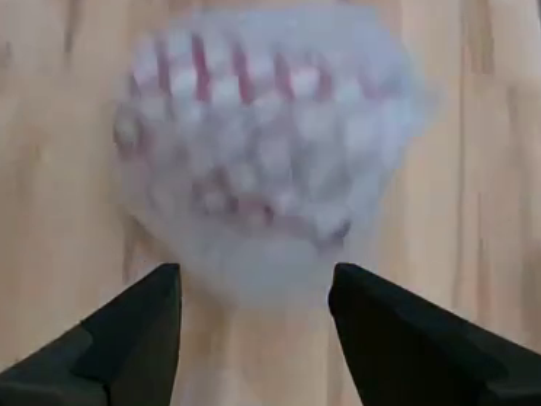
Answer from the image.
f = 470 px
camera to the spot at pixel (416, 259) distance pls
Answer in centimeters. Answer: About 26.1 centimeters from the camera.
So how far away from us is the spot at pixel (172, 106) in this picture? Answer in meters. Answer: The depth is 0.173 meters.
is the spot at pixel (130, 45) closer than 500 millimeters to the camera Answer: yes
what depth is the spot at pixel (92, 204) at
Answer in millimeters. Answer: 231 millimeters from the camera.
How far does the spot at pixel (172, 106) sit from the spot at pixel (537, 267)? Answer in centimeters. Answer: ~22.1 centimeters
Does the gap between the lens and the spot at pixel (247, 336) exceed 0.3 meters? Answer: no
